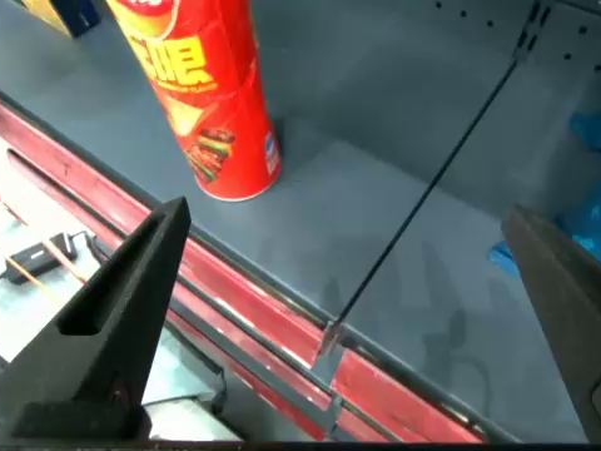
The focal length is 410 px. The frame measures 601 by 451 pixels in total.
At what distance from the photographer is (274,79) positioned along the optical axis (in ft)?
1.21

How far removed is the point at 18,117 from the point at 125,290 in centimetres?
37.6

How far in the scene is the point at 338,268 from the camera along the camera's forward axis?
0.27 m

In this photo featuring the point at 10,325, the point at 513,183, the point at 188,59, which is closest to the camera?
the point at 188,59

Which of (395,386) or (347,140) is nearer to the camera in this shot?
(395,386)

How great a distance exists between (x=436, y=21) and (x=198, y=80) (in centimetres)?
25.8

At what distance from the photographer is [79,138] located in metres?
0.36

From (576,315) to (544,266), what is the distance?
1.5 cm

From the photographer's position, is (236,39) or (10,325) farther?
(10,325)

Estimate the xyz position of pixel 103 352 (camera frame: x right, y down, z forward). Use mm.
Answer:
(-34, 22, 74)

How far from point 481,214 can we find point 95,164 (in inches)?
12.21

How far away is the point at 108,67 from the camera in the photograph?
38.9 centimetres

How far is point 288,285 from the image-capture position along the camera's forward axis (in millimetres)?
271

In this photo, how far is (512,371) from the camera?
0.23 m

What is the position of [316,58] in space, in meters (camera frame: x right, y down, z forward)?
(0.015, -0.153, 0.376)

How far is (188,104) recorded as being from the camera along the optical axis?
220 millimetres

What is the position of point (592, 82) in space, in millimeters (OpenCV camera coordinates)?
(229, -112, 309)

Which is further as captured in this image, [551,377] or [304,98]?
[304,98]

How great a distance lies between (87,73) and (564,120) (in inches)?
16.33

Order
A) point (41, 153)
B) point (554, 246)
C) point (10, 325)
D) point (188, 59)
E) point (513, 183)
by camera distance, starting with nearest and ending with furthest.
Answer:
point (554, 246) → point (188, 59) → point (513, 183) → point (41, 153) → point (10, 325)

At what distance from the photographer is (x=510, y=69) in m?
0.34

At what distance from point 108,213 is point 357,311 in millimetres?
234

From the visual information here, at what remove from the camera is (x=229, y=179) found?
28.2cm
